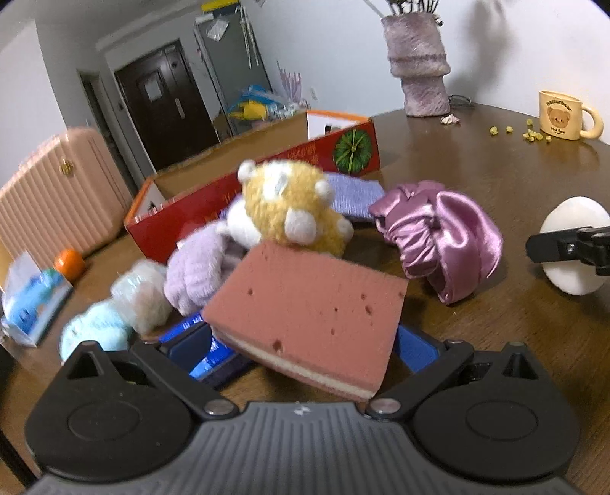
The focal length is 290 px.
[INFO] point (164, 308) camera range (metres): 0.224
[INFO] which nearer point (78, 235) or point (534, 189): point (534, 189)
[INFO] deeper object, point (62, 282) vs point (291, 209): point (62, 282)
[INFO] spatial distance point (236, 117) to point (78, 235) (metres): 2.461
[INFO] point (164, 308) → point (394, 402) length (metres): 0.217
